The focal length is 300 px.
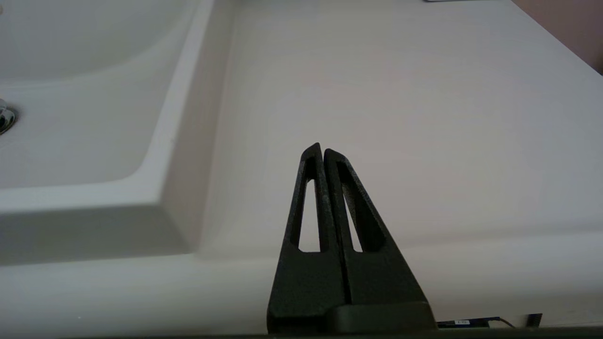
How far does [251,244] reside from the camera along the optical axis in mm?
207

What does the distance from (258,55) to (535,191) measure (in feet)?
1.001

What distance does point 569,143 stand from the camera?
25.4cm

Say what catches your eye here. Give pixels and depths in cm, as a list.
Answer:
- counter (423, 93): 30.3 cm
- basin (84, 118): 33.7 cm

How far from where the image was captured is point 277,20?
1.348 feet

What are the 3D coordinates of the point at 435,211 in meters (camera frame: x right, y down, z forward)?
(0.096, 0.029, 0.219)

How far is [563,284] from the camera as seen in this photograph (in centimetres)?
17.9

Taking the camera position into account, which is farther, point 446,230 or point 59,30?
point 59,30

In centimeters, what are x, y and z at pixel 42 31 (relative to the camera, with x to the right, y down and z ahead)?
(-31.6, -16.8, 36.3)

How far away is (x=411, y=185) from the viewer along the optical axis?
0.234 metres

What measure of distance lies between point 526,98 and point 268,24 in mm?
315

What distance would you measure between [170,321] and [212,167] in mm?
120

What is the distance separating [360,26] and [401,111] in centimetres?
17.2

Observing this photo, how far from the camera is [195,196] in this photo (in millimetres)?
209

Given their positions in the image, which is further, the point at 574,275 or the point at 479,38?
the point at 479,38

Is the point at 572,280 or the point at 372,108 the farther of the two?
the point at 372,108

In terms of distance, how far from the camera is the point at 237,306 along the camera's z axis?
0.176 m

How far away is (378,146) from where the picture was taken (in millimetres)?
261
